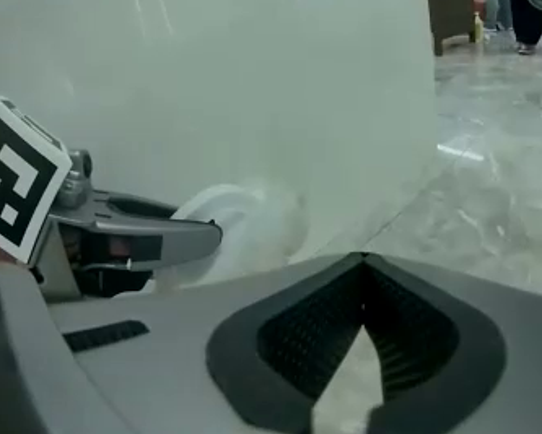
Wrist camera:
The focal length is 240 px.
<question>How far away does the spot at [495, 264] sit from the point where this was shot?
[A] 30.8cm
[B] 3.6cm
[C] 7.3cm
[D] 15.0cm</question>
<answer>[A]</answer>
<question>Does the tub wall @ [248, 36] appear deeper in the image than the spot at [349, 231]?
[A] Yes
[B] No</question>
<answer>[B]</answer>
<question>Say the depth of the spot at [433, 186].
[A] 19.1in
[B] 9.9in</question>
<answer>[A]</answer>
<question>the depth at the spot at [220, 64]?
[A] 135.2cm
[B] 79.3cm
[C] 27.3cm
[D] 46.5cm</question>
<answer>[C]</answer>
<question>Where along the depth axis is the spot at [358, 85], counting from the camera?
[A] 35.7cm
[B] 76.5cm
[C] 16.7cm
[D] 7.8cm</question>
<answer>[A]</answer>
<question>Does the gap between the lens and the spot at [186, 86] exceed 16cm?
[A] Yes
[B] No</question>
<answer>[A]</answer>
